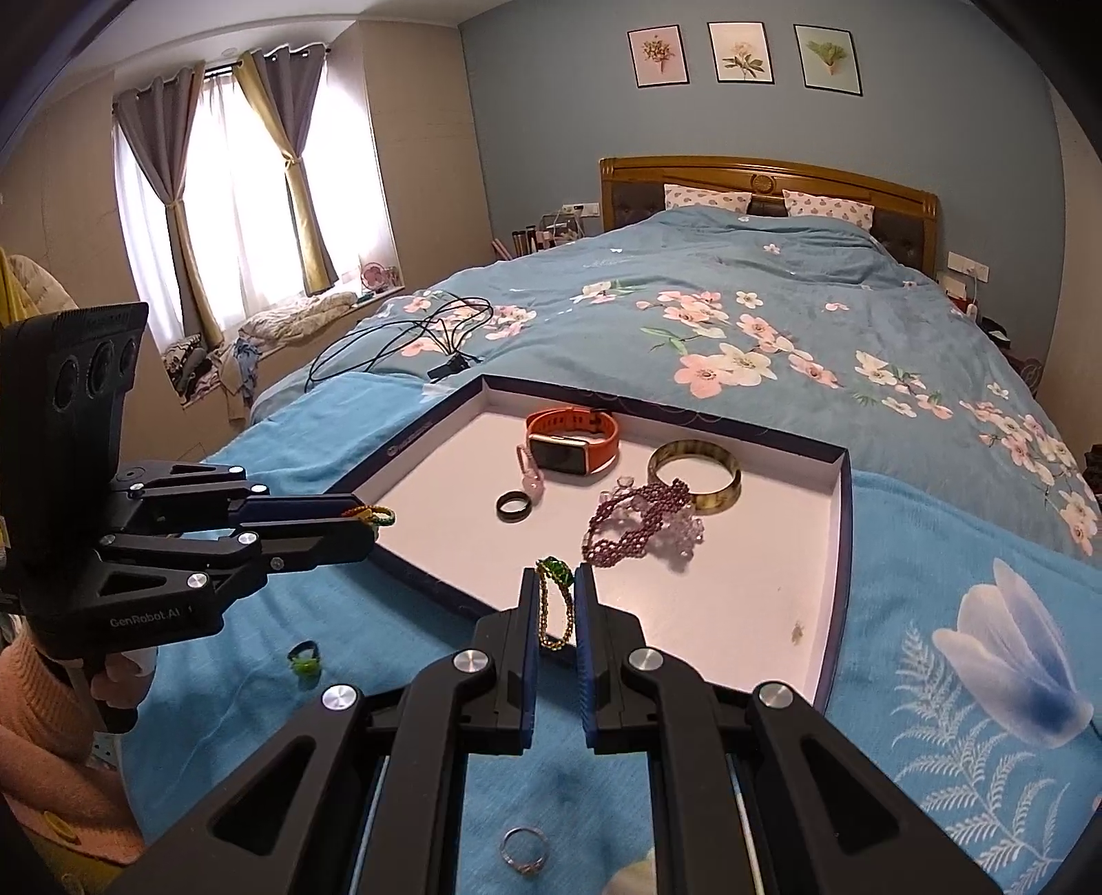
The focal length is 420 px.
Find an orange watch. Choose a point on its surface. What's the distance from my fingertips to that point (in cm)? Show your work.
Where the fingertips would meet: at (556, 593), depth ≈ 12.9 cm
Orange watch: at (552, 451), depth ≈ 28.1 cm
Ahead = object depth - fingertip depth = 28.1 - 12.9 = 15.2 cm
Right of the fingertips ≈ -0.1 cm
Down from the fingertips ≈ -5.3 cm
Distance = √(ahead² + right² + down²) = √(15.2² + (-0.1)² + (-5.3)²) = 16.1 cm
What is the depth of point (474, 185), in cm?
235.5
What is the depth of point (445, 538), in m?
0.254
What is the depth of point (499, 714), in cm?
7.0
